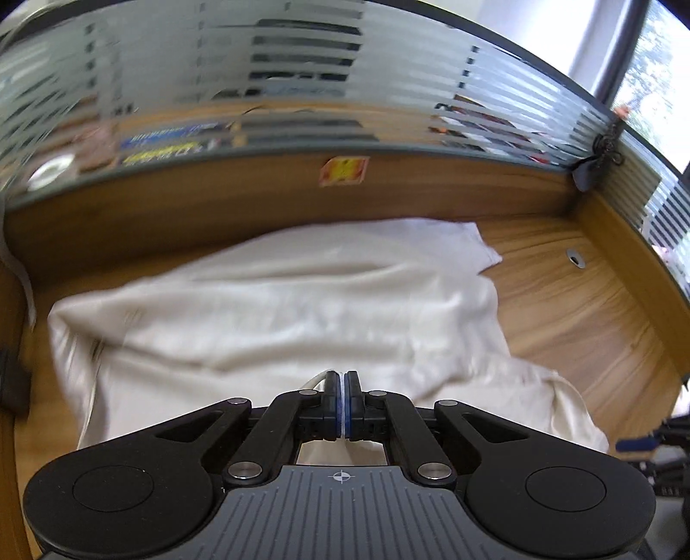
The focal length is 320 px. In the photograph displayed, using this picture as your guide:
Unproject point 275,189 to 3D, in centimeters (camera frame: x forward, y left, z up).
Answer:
(35.1, 7.7, 12.2)

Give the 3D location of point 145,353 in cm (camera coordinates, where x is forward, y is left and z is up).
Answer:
(24.3, 17.3, -5.0)

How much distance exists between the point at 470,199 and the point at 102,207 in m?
0.520

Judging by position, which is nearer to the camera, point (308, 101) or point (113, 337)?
point (113, 337)

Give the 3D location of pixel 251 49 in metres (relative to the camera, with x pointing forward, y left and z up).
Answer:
(0.245, 0.092, 0.249)

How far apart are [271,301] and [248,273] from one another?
0.138 ft

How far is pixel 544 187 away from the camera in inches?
21.00

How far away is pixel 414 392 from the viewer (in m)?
0.294

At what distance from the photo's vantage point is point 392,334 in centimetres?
32.9

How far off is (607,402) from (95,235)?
68.9 centimetres

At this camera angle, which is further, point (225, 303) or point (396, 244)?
point (396, 244)

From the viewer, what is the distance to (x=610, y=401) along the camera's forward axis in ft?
1.074

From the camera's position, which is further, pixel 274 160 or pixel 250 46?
pixel 274 160

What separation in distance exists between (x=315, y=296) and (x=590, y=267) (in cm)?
58.3

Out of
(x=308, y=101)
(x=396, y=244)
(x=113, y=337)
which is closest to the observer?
(x=113, y=337)

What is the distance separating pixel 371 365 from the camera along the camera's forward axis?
1.003 ft

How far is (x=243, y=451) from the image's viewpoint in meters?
0.061

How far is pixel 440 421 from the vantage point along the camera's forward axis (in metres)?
0.080

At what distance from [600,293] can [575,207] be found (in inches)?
10.47

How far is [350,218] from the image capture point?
425 millimetres

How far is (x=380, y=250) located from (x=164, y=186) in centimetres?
25.5

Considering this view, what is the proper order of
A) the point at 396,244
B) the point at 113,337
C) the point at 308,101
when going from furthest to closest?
the point at 396,244
the point at 308,101
the point at 113,337

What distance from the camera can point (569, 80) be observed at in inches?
14.69
